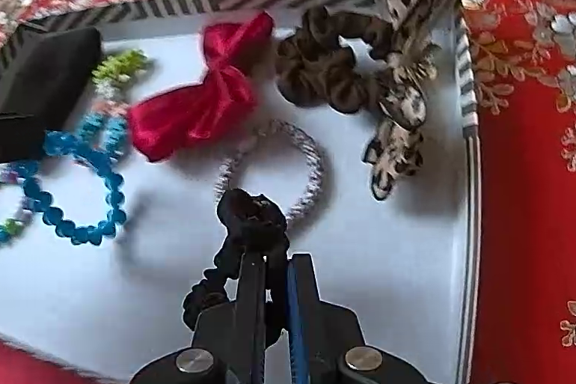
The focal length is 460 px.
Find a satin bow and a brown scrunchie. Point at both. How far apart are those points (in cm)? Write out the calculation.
Satin bow: at (176, 119), depth ≈ 23.7 cm
Brown scrunchie: at (317, 69), depth ≈ 24.0 cm
Difference across the image ≈ 7.9 cm
Depth difference = 24.0 - 23.7 = 0.3 cm
Total distance = √(difference across the image² + depth difference²) = √(7.9² + 0.3²) = 7.9 cm
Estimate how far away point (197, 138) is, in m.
0.23
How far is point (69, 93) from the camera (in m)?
0.29
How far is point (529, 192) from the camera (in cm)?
19.2
